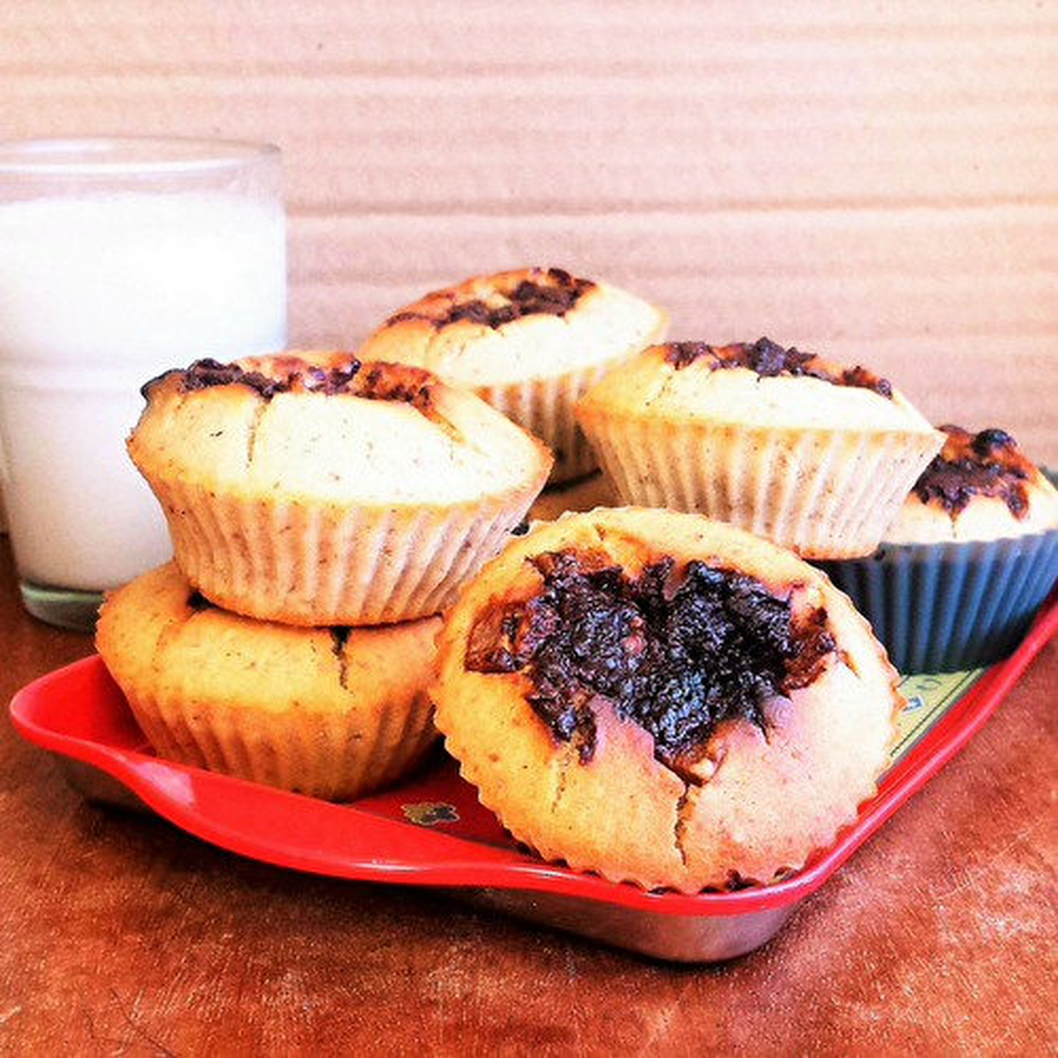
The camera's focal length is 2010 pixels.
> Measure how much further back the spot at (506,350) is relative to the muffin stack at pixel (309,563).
Around 5.5 cm deeper.
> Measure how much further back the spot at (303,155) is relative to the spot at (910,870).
Around 13.4 cm deeper.
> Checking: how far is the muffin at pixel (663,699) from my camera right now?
Its depth is about 31.6 cm.
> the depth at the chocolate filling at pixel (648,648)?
About 32.1 cm from the camera.
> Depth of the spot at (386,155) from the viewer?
47.6 cm or so.
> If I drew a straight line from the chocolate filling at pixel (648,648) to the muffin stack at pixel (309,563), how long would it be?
My estimate is 6.4 cm.
